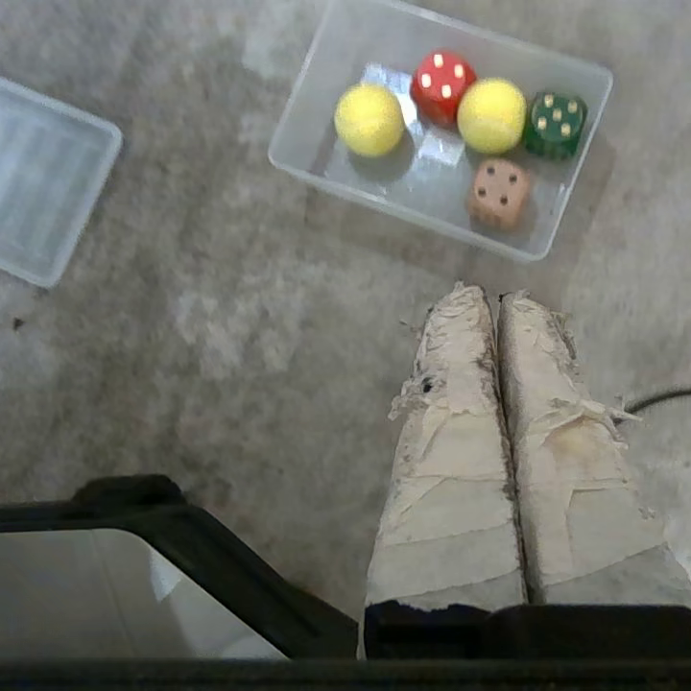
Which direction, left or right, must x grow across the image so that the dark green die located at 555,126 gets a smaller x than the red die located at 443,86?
left
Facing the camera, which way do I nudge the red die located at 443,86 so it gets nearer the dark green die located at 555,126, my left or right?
left
